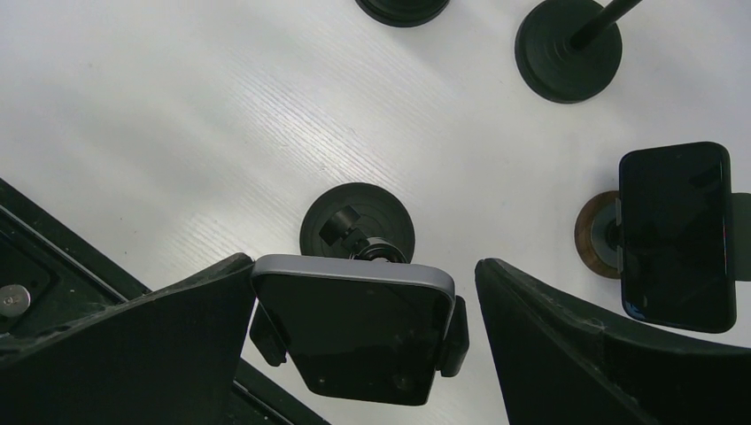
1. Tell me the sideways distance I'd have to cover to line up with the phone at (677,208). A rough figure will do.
254 mm right
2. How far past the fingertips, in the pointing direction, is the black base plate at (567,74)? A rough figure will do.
276 mm
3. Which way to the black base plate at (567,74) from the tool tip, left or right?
Right
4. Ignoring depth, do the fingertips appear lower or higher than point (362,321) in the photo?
Higher
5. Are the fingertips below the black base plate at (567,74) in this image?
Yes
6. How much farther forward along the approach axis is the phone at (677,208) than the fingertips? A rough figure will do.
121 mm
